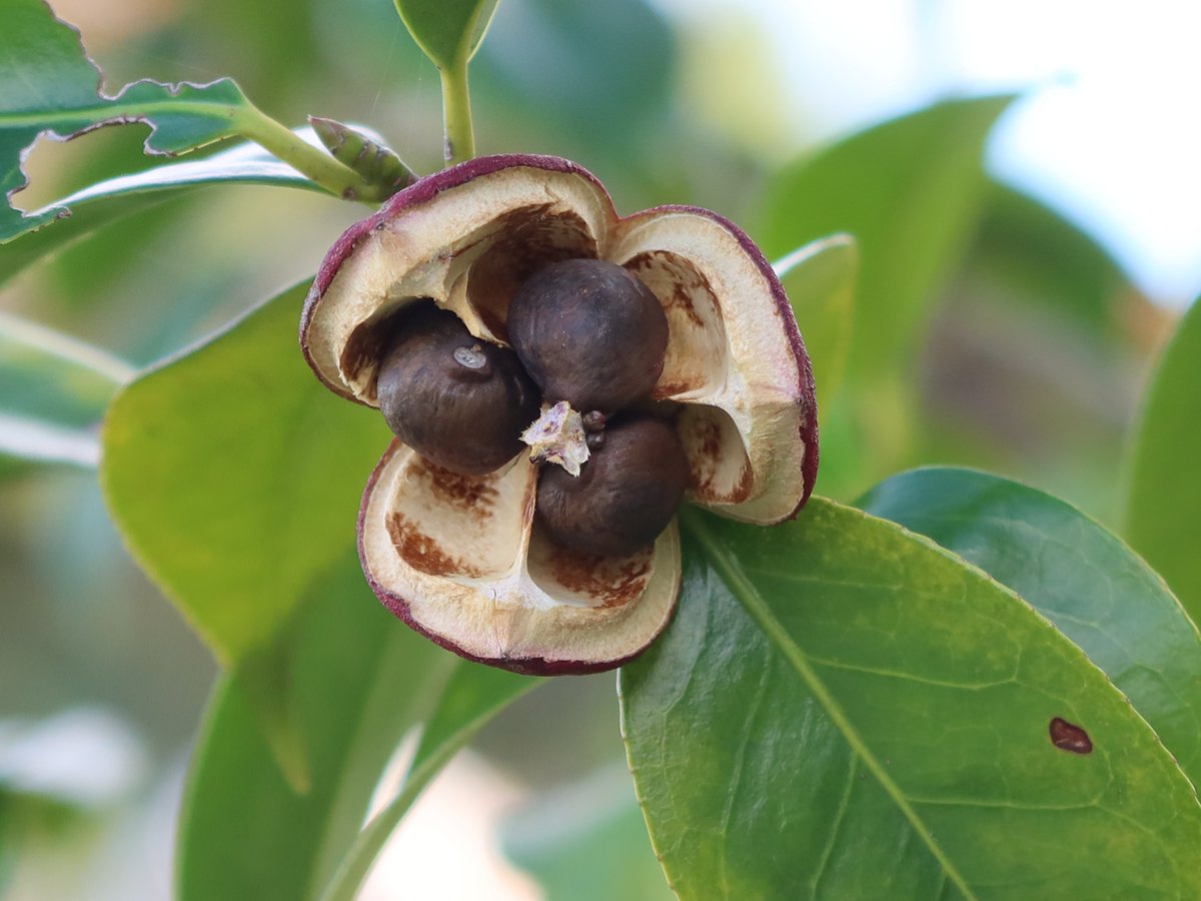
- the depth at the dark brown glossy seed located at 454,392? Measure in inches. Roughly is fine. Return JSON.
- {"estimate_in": 6}
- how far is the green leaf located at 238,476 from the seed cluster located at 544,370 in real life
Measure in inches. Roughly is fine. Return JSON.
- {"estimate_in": 2}
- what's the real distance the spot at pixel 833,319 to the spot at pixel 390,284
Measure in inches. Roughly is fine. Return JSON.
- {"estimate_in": 3}
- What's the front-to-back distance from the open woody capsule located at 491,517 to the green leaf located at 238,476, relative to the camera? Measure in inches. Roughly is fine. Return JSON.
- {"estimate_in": 1}
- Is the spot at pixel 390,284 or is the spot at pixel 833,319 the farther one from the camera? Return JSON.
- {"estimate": "spot at pixel 833,319"}
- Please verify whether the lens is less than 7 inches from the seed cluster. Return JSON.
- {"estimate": true}
